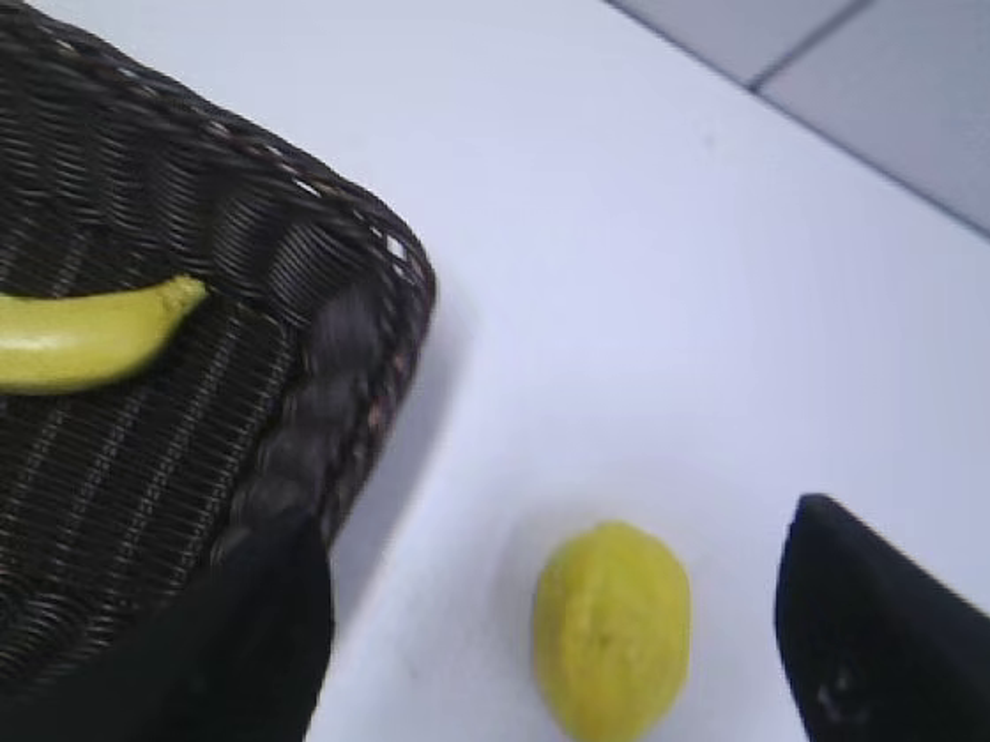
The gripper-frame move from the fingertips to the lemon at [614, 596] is 2.1 cm to the right, 11.8 cm down and 14.7 cm forward.
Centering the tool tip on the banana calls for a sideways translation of 17.0 cm to the left.
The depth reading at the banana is 30.6 cm.
